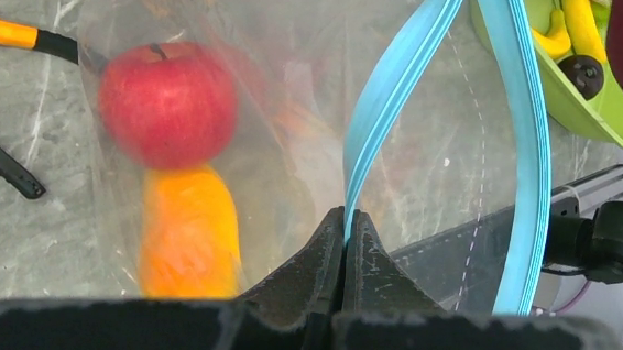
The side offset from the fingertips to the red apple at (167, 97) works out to 108 millimetres left.
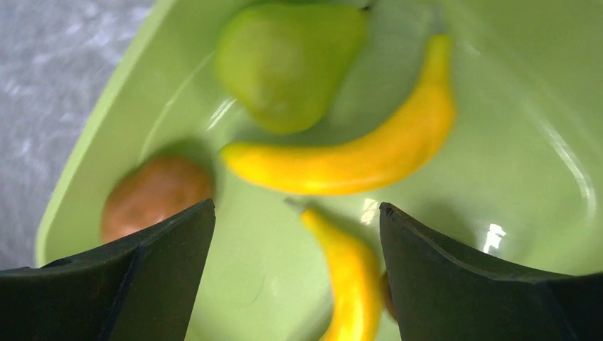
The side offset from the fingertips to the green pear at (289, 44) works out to 3 millimetres left.
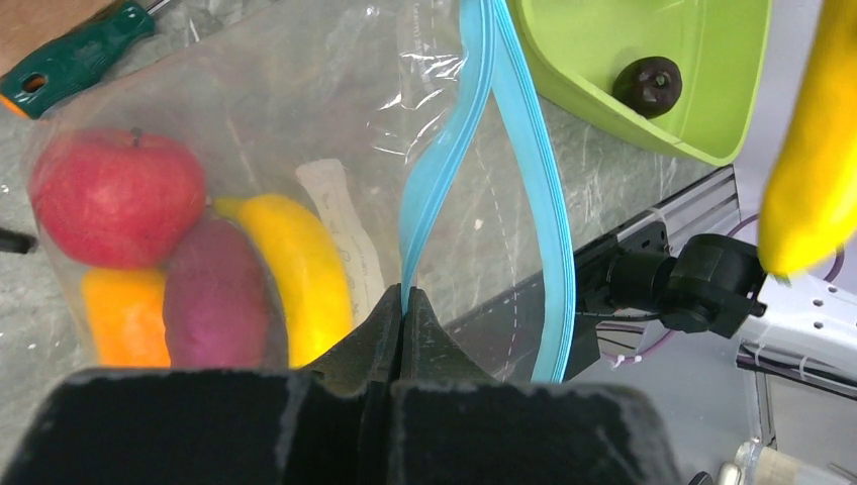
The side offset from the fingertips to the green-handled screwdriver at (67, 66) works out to 186 millimetres left.
